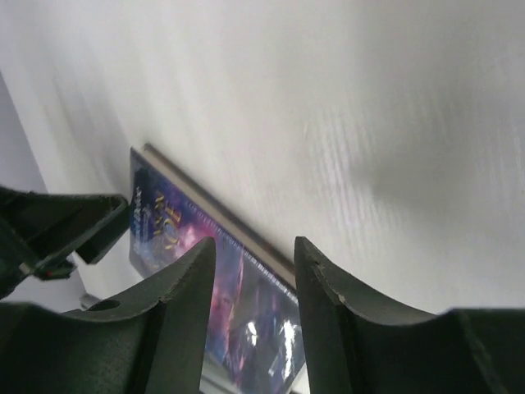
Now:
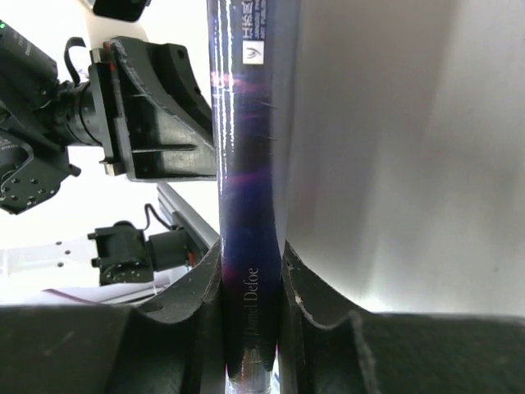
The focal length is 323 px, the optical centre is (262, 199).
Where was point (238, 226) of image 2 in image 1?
moved
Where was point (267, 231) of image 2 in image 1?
moved
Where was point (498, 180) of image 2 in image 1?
out of view
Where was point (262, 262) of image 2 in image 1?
moved
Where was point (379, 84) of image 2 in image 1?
[402, 180]
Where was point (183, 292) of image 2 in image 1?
on the gripper
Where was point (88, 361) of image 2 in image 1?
on the gripper
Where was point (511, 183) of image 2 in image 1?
out of view
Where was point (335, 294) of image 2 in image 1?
on the gripper
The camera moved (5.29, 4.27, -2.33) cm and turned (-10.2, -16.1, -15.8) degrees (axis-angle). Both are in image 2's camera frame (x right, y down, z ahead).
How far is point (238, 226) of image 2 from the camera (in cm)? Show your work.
Match in image 1: it moved, so can't triangulate
Estimated depth ≈ 8.6 cm
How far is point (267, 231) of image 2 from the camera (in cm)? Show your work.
Match in image 1: it moved, so can't triangulate
Estimated depth ≈ 8.7 cm
